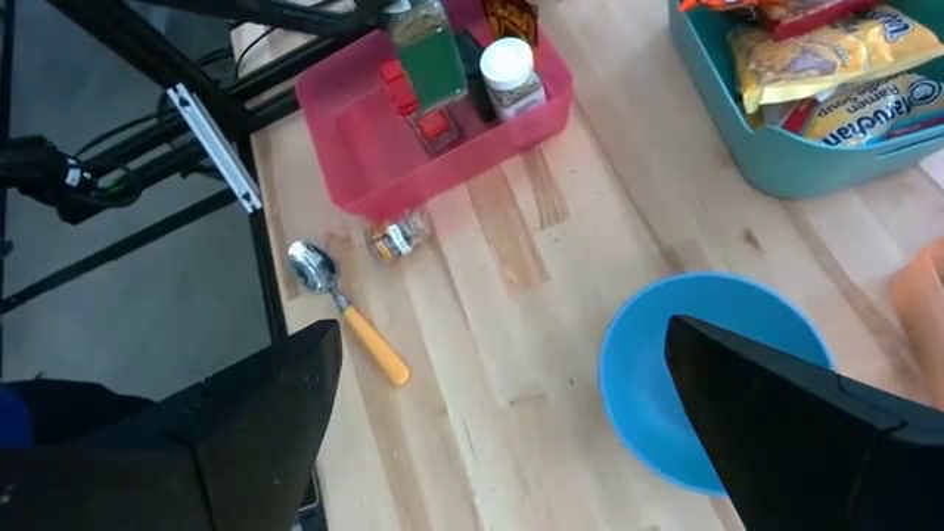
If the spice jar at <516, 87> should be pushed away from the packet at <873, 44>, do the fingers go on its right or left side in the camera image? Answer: right
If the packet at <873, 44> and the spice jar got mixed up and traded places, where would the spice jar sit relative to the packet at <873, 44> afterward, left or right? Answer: right
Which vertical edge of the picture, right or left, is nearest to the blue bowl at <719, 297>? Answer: right
